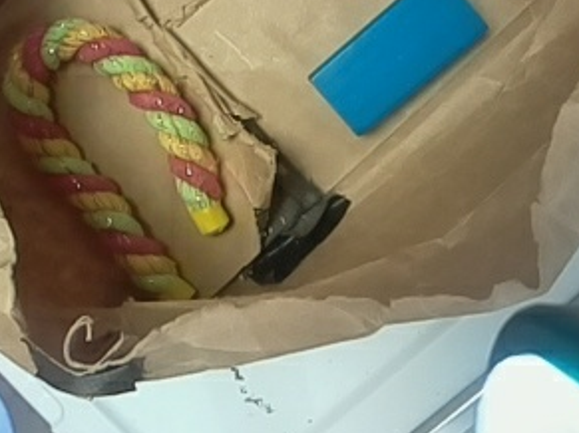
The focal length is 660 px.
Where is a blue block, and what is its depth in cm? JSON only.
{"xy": [400, 50], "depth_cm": 24.3}
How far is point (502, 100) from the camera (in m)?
0.244
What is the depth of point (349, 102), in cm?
24.7
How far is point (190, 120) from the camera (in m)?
0.261
